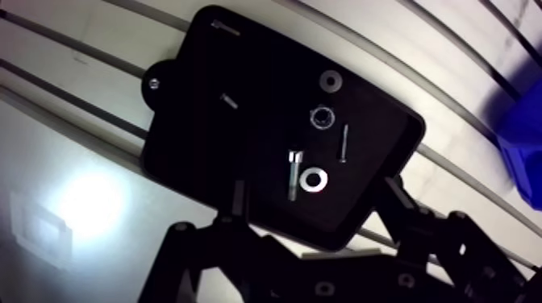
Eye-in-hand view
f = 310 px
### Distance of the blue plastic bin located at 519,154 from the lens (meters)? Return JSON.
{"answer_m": 0.210}

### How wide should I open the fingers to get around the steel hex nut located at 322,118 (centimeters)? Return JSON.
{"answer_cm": 2.0}

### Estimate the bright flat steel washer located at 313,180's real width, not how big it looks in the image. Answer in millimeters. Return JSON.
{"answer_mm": 24}

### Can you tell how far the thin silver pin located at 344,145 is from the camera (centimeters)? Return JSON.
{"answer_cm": 24.5}

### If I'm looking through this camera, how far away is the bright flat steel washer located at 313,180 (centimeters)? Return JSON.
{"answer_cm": 25.9}

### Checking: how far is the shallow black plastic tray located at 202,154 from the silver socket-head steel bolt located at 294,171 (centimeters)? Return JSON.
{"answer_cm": 7.7}

